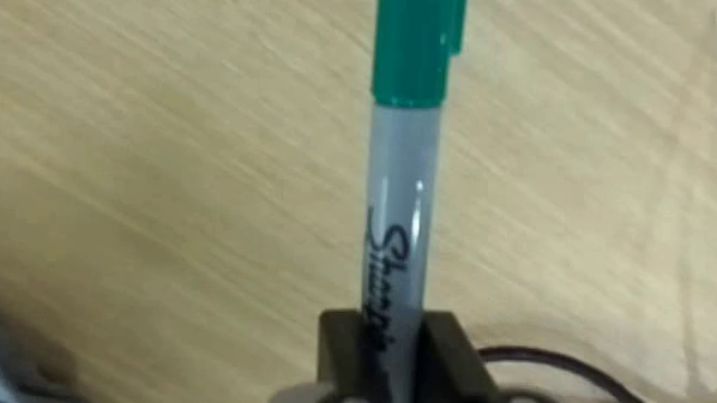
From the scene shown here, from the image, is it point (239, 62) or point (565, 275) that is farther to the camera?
point (565, 275)

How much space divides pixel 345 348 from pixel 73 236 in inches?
8.19

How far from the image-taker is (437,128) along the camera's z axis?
0.157 metres

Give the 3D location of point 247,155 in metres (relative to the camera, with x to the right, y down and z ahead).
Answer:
(-0.042, -0.017, 0.327)

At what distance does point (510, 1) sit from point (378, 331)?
18.8 cm

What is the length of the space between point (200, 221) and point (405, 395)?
0.182 m

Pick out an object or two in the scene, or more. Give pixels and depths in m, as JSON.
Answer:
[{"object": "green pen", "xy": [410, 115], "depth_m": 0.153}]

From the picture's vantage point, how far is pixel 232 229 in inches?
13.27

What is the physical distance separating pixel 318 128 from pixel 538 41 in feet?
0.270

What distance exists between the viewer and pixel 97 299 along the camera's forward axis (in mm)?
339

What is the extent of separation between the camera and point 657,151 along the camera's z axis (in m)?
0.351

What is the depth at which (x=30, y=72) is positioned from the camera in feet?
1.000

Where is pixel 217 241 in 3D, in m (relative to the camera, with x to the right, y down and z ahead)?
(-0.055, 0.015, 0.338)

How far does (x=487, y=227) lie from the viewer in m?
0.352

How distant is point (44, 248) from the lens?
1.078 feet

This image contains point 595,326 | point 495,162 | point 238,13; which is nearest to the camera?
point 238,13

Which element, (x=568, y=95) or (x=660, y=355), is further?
(x=660, y=355)

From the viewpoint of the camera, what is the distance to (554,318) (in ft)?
1.218
